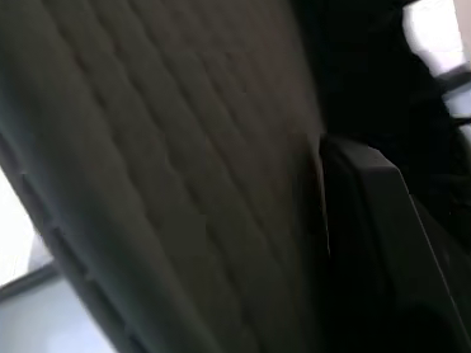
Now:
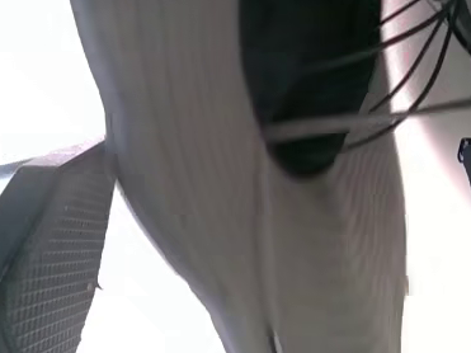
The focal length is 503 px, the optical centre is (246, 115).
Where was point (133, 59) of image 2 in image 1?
moved
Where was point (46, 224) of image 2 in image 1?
on the gripper
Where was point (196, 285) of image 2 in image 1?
moved
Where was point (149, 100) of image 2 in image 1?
moved
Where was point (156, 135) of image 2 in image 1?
moved
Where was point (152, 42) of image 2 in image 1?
moved
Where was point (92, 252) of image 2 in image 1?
on the gripper
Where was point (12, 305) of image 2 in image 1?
on the gripper
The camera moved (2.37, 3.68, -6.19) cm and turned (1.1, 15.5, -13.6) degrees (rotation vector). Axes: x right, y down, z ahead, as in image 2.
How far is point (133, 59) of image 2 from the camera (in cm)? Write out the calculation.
In image 1: it moved, so can't triangulate
Depth ≈ 7.4 cm
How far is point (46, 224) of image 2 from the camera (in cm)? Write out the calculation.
In image 1: it moves with the camera, so can't triangulate
Depth ≈ 6.7 cm
